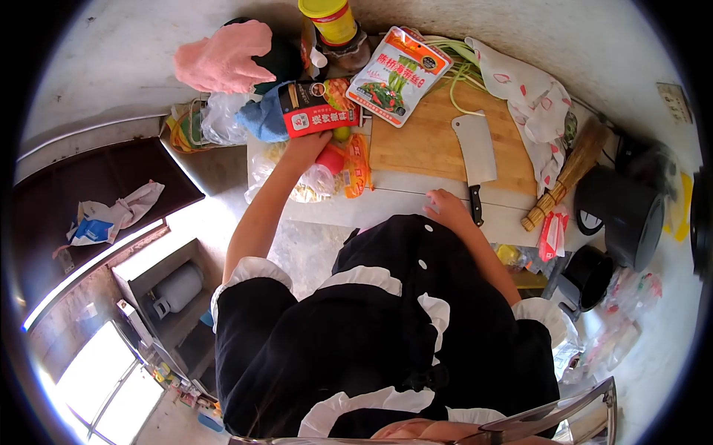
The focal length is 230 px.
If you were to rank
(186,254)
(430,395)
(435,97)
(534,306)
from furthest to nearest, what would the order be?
1. (186,254)
2. (435,97)
3. (534,306)
4. (430,395)

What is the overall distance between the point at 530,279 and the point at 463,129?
1271 mm

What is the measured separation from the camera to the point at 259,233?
14.07 inches

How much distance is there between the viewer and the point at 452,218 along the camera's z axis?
439 millimetres

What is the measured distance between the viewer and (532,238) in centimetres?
58.2

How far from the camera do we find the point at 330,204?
59.2cm

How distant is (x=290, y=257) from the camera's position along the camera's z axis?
1663mm

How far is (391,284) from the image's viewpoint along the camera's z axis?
0.832 ft

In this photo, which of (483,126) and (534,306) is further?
(483,126)

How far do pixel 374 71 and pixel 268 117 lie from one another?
0.262 meters

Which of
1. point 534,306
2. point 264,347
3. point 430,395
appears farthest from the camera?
point 534,306

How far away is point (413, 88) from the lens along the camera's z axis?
1.404 ft

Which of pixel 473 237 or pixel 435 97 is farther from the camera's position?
pixel 435 97

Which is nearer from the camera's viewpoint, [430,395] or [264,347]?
[430,395]

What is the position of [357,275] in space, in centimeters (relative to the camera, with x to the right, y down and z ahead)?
(-0.7, 5.8, 25.3)

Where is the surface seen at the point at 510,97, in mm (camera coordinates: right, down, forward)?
(347, -300, 390)

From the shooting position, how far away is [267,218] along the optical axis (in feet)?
1.218

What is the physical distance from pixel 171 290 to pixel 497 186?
2.398m

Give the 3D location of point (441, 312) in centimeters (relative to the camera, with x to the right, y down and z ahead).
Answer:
(7.3, 8.2, 19.3)

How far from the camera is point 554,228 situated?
51.4 centimetres

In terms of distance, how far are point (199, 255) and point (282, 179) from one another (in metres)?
2.064

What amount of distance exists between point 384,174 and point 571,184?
58.0cm

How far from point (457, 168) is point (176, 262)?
2218 millimetres
